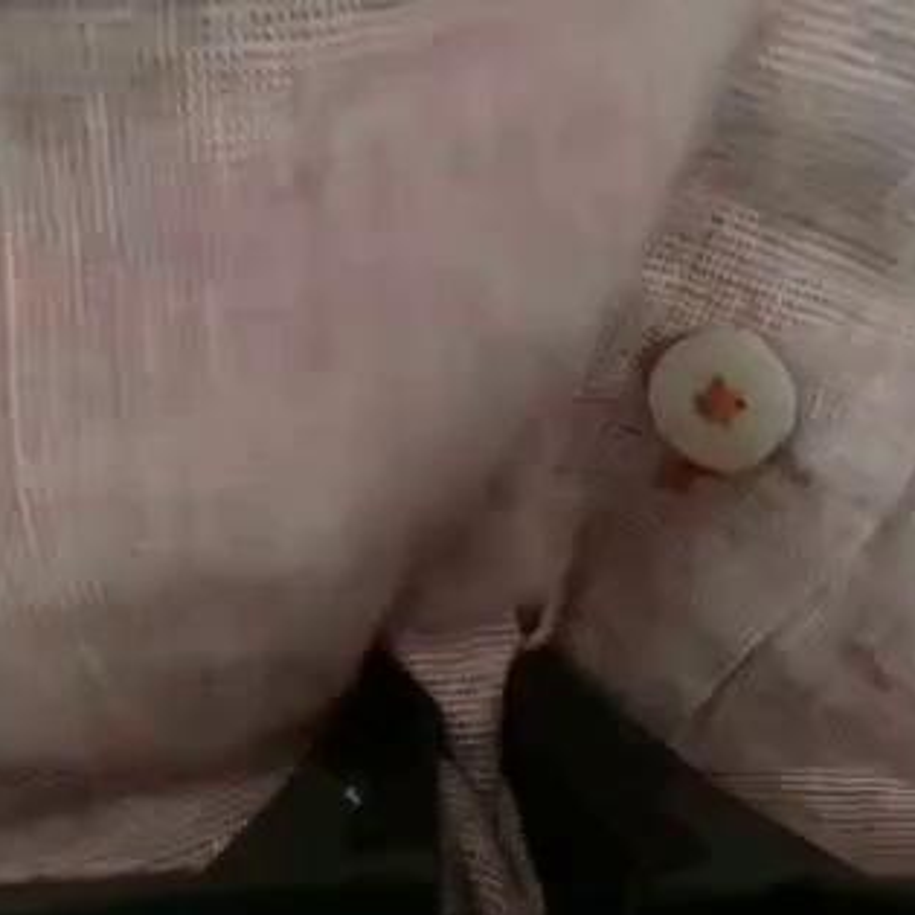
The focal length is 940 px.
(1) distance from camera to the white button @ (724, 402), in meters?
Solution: I'd estimate 0.11 meters.
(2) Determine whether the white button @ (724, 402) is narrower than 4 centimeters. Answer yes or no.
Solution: yes
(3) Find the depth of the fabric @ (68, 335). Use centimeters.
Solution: Its depth is about 11 centimeters.
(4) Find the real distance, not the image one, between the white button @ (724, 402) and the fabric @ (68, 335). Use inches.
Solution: Just about 3 inches.
